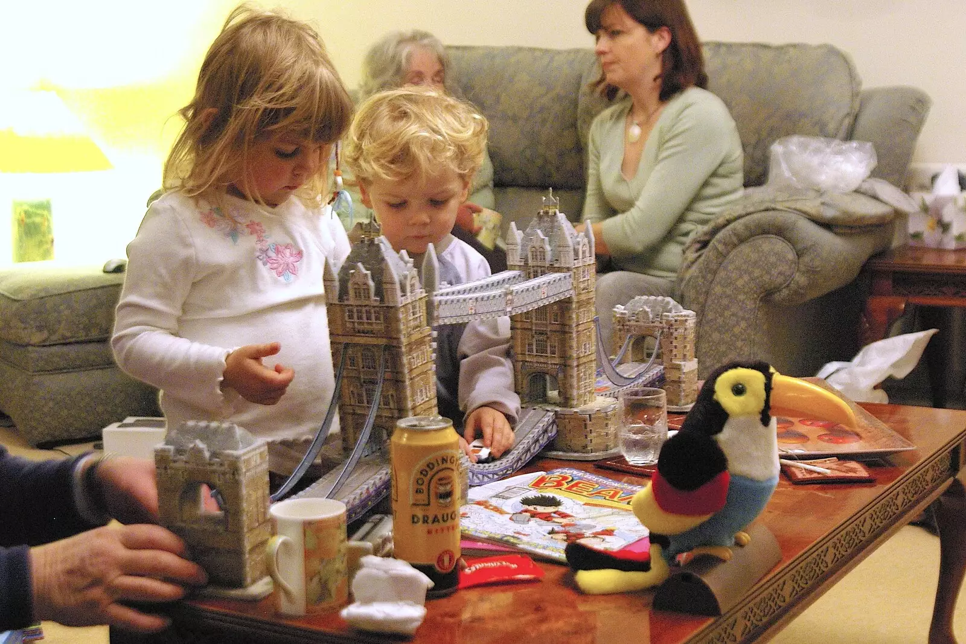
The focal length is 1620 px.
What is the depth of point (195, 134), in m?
1.90
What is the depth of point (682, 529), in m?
1.46
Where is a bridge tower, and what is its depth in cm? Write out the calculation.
Position in the image: (376, 325)
Edges: (374, 222), (386, 439)
Size in pixels = √((386 - 374)² + (439 - 222)²) = 217 px
Real size ≈ 21.9 cm
Distance from the camera = focal length · real size / size in pixels = 1620 · 21.9 / 217 = 163.5 cm
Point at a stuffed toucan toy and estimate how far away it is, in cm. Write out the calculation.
Position in the image: (712, 473)
Edges: (606, 593), (797, 378)
Size in pixels = √((797 - 606)² + (593 - 378)²) = 288 px
Real size ≈ 25.9 cm
Distance from the camera = focal length · real size / size in pixels = 1620 · 25.9 / 288 = 145.7 cm
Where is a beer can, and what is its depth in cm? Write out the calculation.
Position in the image: (426, 497)
Edges: (420, 416), (434, 596)
Size in pixels = √((434 - 420)² + (596 - 416)²) = 181 px
Real size ≈ 16.4 cm
Distance from the camera = focal length · real size / size in pixels = 1620 · 16.4 / 181 = 146.8 cm
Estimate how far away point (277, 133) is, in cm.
185.6
